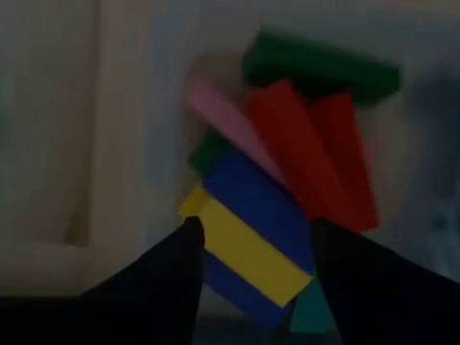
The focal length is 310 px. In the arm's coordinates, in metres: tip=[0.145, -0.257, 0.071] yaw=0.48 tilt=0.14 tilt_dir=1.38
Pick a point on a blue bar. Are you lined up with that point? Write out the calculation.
Blue bar: pixel (259, 195)
Spot straight below the gripper: (245, 192)
Offset right in the image ~ 0.007 m
Offset up in the image ~ -0.002 m
Image right, in the arm's axes = (cos(yaw), sin(yaw)) = (cos(0.48), sin(0.48)) = (0.887, 0.462)
Image up, in the arm's axes = (-sin(yaw), cos(yaw)) = (-0.462, 0.887)
Move = offset right * image right + offset up * image up = 0.007 * (0.887, 0.462) + (-0.002) * (-0.462, 0.887) = (0.007, 0.001) m
Goal = tip + move = (0.145, -0.257) + (0.007, 0.001) = (0.152, -0.256) m
Distance to move = sqrt(0.007**2 + 0.001**2) = 0.007 m
Lined up (within 0.02 m)? 0.007 < 0.02, so yes
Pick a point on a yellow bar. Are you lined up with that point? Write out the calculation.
Yellow bar: pixel (244, 250)
Spot straight below the gripper: (245, 192)
Offset right in the image ~ 0.000 m
Offset up in the image ~ -0.033 m
Image right, in the arm's axes = (cos(yaw), sin(yaw)) = (cos(0.48), sin(0.48)) = (0.887, 0.462)
Image up, in the arm's axes = (-sin(yaw), cos(yaw)) = (-0.462, 0.887)
Move = offset right * image right + offset up * image up = 0.000 * (0.887, 0.462) + (-0.033) * (-0.462, 0.887) = (0.015, -0.029) m
Goal = tip + move = (0.145, -0.257) + (0.015, -0.029) = (0.160, -0.286) m
Distance to move = sqrt(0.015**2 + (-0.029)**2) = 0.033 m
Lined up (within 0.02 m)? 0.033 >= 0.02, so no
